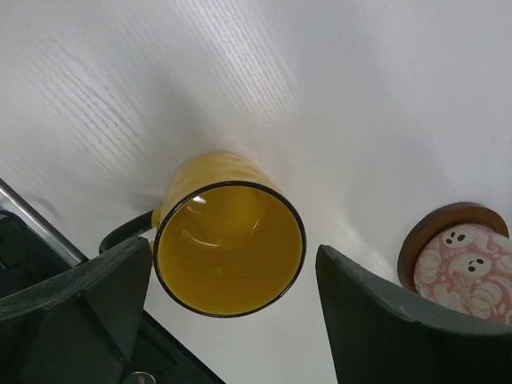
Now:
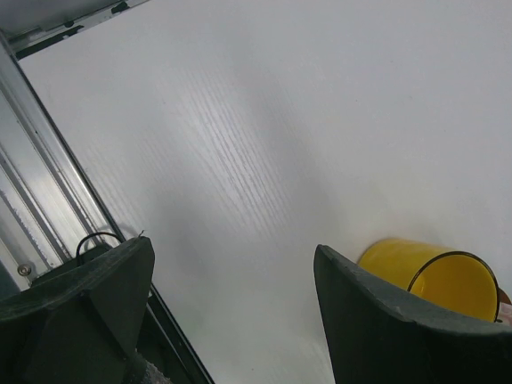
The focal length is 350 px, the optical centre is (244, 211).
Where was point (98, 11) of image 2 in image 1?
out of view
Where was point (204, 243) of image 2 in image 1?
[126, 201]
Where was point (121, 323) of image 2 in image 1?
on the gripper
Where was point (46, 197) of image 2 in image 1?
out of view
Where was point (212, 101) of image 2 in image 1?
[93, 13]
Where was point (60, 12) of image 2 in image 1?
out of view
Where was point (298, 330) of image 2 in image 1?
hidden
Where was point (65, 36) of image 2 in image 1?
out of view
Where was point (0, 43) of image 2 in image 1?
out of view
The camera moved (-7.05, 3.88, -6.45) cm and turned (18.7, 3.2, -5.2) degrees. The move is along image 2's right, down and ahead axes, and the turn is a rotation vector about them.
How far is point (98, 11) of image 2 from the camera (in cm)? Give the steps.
Match in image 1: out of view, so can't triangulate
Depth ≈ 31.6 cm
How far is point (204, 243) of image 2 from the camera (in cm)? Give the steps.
Match in image 1: (126, 201)
Lens distortion: small
Without the rotation = (126, 201) rotated by (-18.7, -3.2, 5.2) degrees = (94, 307)
Shift in x = 94 − 204 = -110 px
Pixels from centre = 94 − 244 = -150 px
Depth = (focal length × move right − pixels from centre × move ahead) ÷ shift = (350 × (-7.05) − (-150) × (-6.45)) ÷ (-110) = (-2467.5 − 967.5) ÷ (-110) = -3435 ÷ (-110) = 31.2 cm
